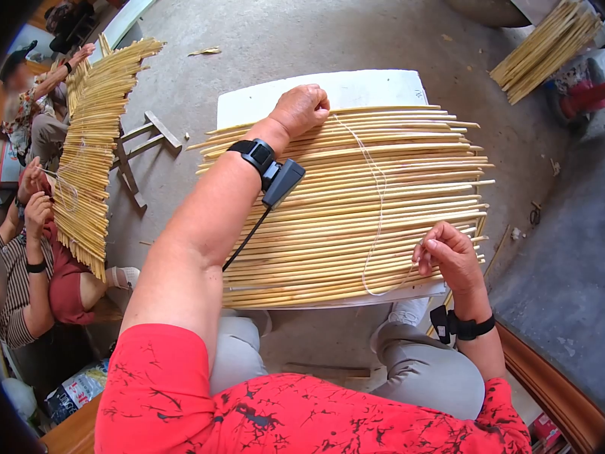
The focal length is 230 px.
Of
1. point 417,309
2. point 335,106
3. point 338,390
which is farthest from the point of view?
point 417,309

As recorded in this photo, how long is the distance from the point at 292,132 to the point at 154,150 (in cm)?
68.3

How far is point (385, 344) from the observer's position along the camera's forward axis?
1.584 feet

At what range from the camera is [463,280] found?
263 millimetres

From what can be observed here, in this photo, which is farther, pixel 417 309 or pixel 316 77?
pixel 417 309

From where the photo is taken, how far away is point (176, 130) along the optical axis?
0.684 metres

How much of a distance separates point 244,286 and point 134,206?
0.613 metres

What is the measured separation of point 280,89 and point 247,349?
0.437 metres

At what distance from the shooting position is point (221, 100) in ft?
1.310

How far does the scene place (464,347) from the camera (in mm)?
264

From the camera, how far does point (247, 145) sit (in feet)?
0.890

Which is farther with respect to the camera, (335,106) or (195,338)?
(335,106)

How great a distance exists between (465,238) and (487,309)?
12.3 cm

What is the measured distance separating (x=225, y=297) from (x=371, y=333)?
447 mm

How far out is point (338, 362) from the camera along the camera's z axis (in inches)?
25.68

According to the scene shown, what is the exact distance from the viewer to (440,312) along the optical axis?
0.327 m

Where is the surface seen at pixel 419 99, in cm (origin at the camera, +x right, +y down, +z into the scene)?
(20.9, -23.4, 33.9)

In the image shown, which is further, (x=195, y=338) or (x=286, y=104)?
(x=286, y=104)

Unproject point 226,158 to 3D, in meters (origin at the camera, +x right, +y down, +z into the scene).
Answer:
(-0.092, -0.081, 0.259)

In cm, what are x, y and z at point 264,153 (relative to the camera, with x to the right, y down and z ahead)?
(-4.8, -9.0, 27.5)

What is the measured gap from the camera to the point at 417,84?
1.108 ft

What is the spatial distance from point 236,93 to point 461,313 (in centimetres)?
56.3

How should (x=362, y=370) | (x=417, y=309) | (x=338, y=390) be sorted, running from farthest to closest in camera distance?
(x=362, y=370) > (x=417, y=309) > (x=338, y=390)
